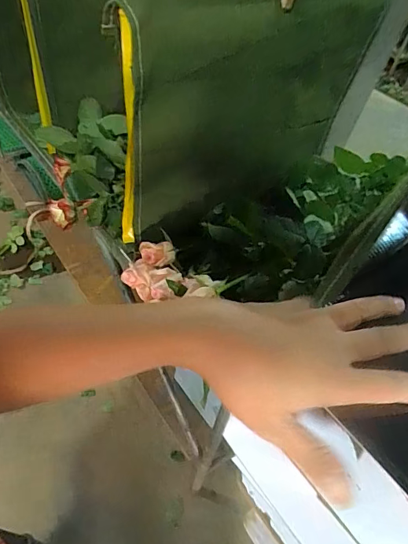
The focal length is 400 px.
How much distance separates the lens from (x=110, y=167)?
0.711 metres

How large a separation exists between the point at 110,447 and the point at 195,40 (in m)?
1.134

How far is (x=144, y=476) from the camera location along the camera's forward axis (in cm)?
118.8

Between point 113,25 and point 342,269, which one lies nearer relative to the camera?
point 342,269

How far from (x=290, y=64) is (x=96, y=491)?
1.171m

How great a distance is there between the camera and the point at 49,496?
112.6 cm

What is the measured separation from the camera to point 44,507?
3.637 feet

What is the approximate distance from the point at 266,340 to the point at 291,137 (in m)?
0.516

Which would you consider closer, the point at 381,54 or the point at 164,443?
the point at 381,54

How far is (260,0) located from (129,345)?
407mm

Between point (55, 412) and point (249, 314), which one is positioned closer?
point (249, 314)

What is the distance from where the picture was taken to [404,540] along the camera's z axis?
0.257 metres

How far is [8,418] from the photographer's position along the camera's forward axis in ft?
3.997

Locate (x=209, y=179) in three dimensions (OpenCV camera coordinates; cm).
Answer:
(0.8, -13.7, 60.2)

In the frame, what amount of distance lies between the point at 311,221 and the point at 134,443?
940 millimetres

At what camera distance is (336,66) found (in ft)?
1.962

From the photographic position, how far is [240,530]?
1107 mm

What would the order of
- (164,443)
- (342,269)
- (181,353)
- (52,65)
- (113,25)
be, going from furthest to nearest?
(164,443), (52,65), (113,25), (342,269), (181,353)

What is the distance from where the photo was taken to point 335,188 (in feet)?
2.321

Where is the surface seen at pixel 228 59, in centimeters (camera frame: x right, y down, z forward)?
(2.8, -23.7, 45.8)

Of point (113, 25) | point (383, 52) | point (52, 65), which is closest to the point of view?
point (113, 25)

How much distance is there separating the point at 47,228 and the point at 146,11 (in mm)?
1333

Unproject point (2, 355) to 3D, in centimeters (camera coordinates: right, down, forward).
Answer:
(-12.7, 5.2, 25.1)
